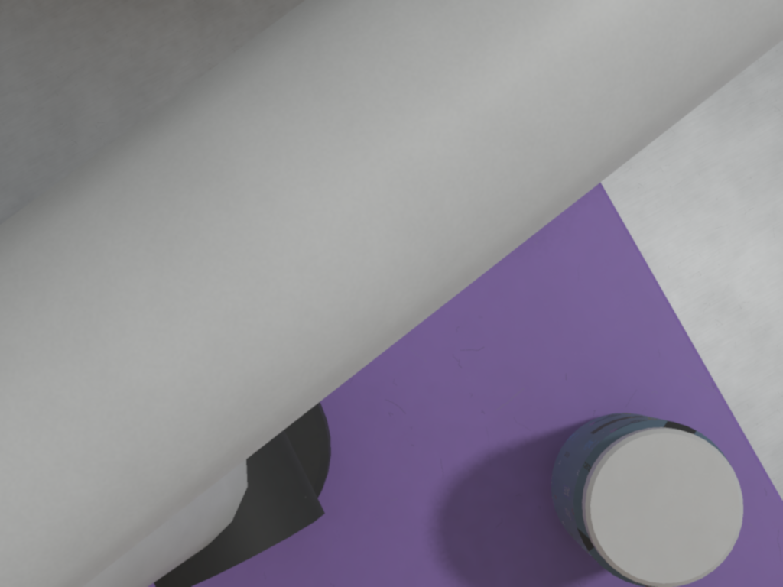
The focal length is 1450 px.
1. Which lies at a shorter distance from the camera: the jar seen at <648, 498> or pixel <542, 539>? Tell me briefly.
The jar seen at <648, 498> is the nearer one.
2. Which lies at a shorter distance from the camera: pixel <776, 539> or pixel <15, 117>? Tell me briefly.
Pixel <776, 539> is the nearer one.
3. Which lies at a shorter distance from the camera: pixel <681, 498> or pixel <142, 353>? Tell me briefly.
Pixel <142, 353> is the nearer one.
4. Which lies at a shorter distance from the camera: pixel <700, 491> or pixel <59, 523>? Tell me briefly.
Pixel <59, 523> is the nearer one.
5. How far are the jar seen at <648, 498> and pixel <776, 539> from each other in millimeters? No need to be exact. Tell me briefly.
roughly 153 mm
